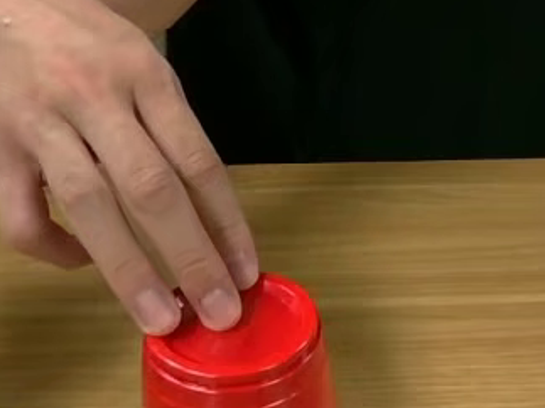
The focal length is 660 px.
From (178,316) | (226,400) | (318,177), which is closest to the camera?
(226,400)

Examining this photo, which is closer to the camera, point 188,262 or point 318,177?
point 188,262

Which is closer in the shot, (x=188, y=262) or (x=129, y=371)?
(x=188, y=262)

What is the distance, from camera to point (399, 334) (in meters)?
0.40

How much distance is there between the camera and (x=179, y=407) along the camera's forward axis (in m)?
0.21

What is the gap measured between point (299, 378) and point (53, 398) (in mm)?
207

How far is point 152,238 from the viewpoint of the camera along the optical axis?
230 millimetres

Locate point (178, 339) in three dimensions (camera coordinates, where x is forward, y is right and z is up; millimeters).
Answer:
(225, -32, -46)

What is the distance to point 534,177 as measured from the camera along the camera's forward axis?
0.59m

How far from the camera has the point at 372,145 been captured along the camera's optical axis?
0.84 metres

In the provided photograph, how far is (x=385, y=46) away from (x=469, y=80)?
127 mm

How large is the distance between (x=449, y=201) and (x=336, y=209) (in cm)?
9.7

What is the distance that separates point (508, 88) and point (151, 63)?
0.70 meters

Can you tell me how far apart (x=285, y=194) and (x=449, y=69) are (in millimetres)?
362

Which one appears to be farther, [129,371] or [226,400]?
[129,371]

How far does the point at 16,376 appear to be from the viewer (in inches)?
15.27

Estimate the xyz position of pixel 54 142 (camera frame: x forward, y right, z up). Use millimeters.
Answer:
(236, -77, 22)

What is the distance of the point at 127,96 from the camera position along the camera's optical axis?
0.24 meters

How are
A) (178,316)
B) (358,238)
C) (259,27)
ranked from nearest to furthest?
(178,316) < (358,238) < (259,27)

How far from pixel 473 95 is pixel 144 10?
59.8cm

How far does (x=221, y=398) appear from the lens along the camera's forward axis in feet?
0.68

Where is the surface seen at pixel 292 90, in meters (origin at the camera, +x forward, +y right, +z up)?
(0.710, 0.023, 0.125)

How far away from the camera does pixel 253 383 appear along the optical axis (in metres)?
0.21
